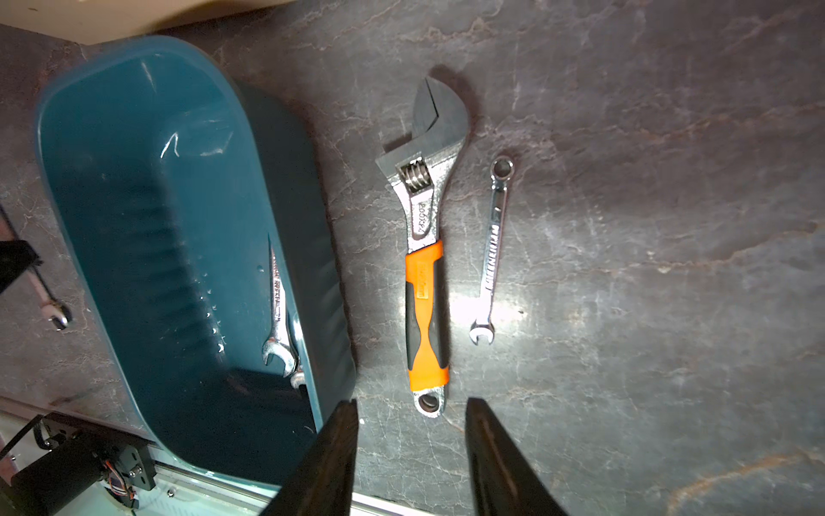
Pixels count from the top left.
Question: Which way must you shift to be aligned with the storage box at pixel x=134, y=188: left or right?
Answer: From what I can see, left.

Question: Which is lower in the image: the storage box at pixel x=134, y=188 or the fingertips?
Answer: In the image, the fingertips appear lower than the storage box at pixel x=134, y=188.

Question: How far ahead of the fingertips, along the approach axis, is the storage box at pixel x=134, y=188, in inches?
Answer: Still 5.7 inches.

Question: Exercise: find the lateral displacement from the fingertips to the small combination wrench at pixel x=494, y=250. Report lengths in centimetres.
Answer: 5.0 centimetres right, approximately.

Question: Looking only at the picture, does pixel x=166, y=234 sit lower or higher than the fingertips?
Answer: Pixel x=166, y=234 is higher in the picture.

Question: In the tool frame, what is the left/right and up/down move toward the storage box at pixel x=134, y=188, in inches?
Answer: Go 7.9 inches left and 1.3 inches up.

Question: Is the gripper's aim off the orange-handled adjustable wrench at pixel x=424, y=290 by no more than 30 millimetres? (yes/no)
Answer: yes

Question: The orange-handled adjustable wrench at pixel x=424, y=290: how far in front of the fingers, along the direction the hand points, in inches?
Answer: About 3.5 inches.

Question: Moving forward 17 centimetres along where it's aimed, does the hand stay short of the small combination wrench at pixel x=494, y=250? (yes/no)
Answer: no

